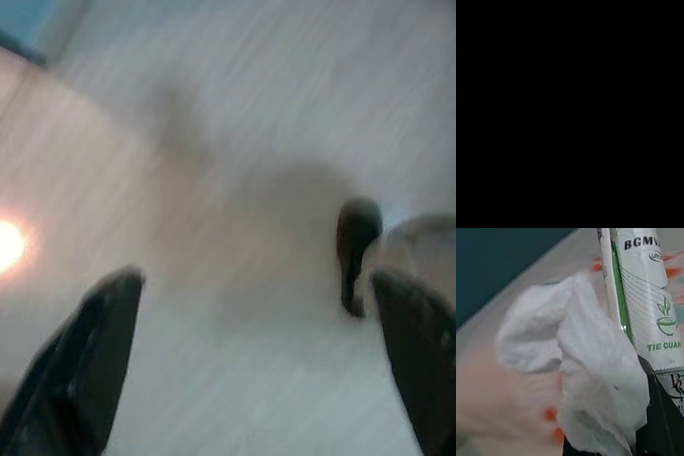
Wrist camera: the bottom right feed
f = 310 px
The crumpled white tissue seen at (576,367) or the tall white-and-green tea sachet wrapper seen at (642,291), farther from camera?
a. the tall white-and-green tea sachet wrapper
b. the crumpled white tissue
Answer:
a. the tall white-and-green tea sachet wrapper
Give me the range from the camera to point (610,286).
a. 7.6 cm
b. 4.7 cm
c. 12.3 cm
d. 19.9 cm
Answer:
c. 12.3 cm
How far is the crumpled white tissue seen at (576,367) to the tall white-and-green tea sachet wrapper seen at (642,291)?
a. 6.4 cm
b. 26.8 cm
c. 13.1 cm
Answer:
a. 6.4 cm
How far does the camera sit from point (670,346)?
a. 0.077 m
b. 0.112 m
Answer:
b. 0.112 m
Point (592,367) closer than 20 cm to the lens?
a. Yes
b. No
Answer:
a. Yes
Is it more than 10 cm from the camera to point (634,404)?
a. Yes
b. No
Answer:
b. No
